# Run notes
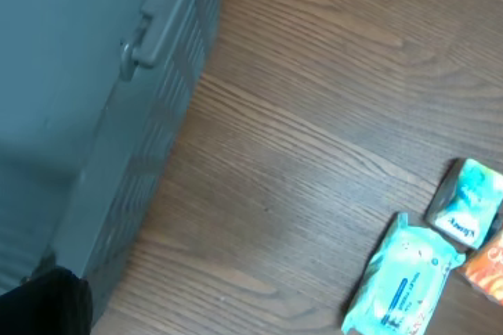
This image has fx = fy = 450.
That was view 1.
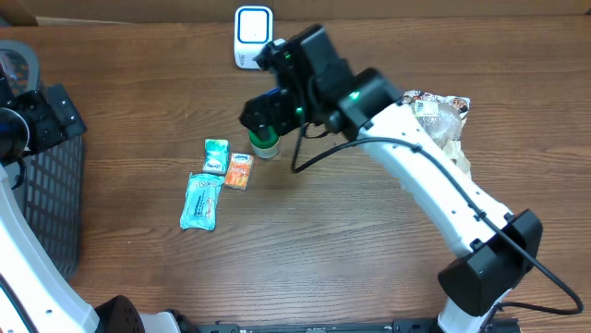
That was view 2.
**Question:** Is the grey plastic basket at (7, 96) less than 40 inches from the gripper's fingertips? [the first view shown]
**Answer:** yes

